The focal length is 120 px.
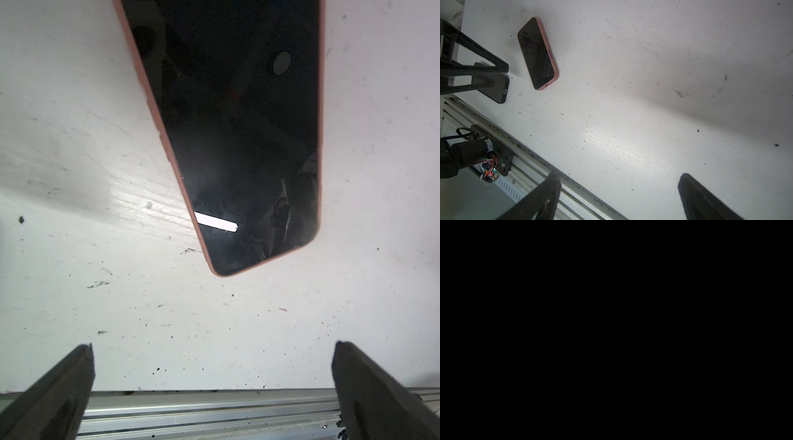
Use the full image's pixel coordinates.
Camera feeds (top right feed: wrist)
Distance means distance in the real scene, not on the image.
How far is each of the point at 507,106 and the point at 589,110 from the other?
0.267m

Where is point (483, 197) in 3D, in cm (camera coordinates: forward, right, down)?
(39.0, -42.9, 26.0)

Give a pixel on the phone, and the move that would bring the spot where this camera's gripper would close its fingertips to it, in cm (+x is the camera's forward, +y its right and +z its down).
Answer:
[536,51], offset (19.6, -19.2, -17.7)

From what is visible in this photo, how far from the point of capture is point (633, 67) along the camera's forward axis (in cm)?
22.1

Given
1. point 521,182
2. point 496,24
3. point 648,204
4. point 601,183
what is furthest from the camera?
point 496,24

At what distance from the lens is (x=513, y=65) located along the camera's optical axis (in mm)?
333

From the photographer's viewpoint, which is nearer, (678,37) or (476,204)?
(678,37)

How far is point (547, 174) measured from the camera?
0.298 metres

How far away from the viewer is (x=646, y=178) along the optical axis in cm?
21.8

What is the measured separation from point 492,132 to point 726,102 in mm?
566

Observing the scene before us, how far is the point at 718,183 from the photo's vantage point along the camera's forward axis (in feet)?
0.601

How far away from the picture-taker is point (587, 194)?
0.262m

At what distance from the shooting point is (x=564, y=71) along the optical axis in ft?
0.900

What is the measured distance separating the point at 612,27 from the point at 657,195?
29.6 centimetres

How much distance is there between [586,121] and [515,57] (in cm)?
27.1

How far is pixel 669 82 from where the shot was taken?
202mm

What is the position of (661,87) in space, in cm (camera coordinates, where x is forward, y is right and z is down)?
(20.6, 7.0, -3.3)

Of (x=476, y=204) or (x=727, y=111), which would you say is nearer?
(x=727, y=111)
